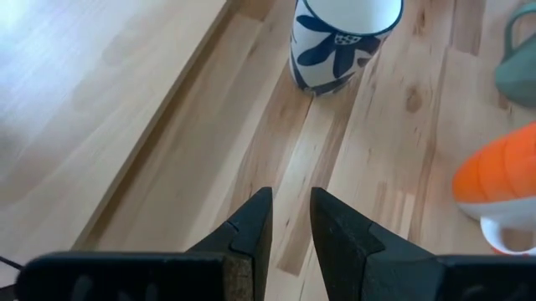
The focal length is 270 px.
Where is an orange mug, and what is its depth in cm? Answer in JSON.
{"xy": [494, 182], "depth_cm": 21.7}
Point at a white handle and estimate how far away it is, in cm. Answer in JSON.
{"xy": [492, 229], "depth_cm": 23.0}
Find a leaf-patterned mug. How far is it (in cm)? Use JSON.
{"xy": [341, 28], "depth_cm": 19.7}
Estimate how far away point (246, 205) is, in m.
0.087
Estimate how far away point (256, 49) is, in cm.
31.1
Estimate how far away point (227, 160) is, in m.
0.265
